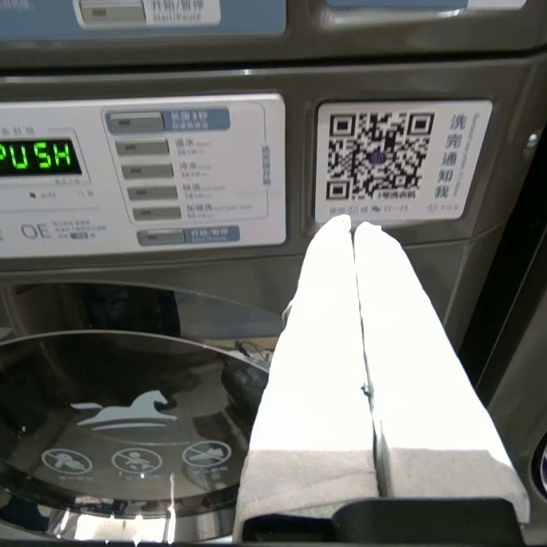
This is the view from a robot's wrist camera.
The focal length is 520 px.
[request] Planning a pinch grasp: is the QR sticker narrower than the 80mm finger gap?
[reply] No.
